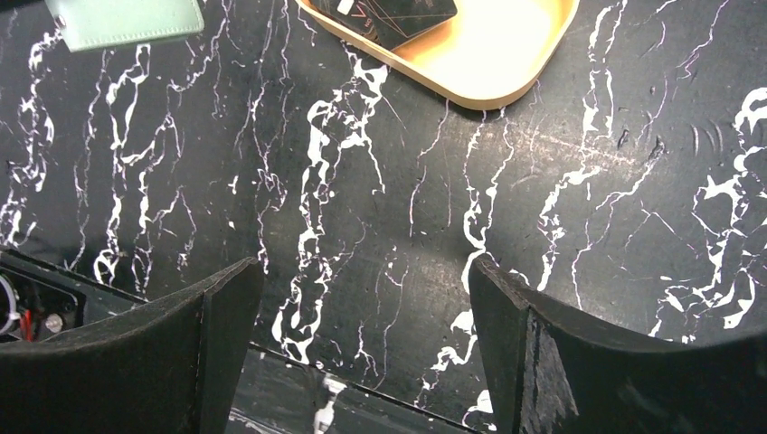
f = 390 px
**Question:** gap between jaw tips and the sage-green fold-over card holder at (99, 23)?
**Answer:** roughly 235mm

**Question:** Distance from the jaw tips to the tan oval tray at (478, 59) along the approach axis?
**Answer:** roughly 178mm

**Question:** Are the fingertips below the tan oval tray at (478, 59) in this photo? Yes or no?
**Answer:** yes

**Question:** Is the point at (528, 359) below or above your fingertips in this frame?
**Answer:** below

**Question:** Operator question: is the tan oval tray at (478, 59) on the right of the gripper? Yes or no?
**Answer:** yes

